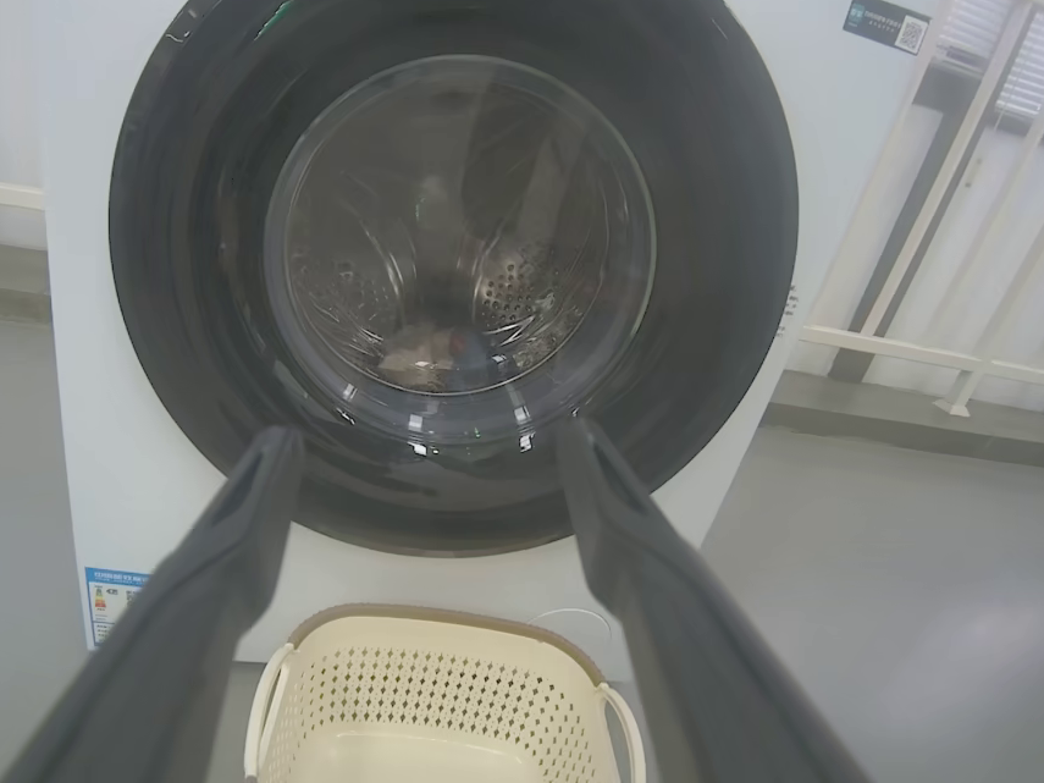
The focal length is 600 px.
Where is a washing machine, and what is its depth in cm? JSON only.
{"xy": [460, 137], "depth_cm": 42.5}
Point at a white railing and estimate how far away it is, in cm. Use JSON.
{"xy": [981, 359], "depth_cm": 168.0}
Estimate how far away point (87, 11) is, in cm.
36.3
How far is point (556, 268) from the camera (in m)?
0.475
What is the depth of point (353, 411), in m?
0.501
